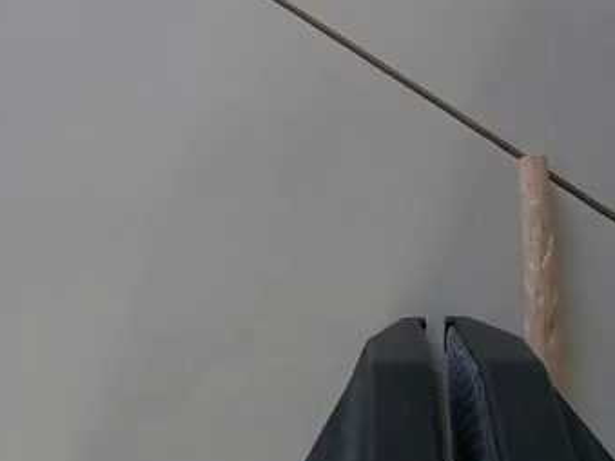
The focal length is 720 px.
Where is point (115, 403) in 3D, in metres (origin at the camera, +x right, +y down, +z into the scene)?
(-0.027, 0.025, 0.104)

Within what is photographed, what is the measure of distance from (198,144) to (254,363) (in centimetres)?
3.6

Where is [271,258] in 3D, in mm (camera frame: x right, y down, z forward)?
(-5, 4, 111)

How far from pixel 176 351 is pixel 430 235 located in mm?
43

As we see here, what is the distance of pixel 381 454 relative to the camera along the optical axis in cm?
6.6

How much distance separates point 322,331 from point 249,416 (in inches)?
0.65

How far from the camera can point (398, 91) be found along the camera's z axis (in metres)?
0.123

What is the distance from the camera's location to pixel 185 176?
0.115 m

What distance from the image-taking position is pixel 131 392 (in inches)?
4.11

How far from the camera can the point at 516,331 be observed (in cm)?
11.0

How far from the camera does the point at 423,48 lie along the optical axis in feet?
0.413

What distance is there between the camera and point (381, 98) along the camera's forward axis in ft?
0.402

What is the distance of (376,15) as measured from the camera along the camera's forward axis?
0.418ft

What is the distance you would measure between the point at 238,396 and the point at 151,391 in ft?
0.041

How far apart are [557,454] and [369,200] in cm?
5.9

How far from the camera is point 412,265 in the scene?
0.369ft

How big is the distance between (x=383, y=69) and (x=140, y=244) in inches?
1.98

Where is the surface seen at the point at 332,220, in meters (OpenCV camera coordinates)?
(0.004, -0.002, 0.114)
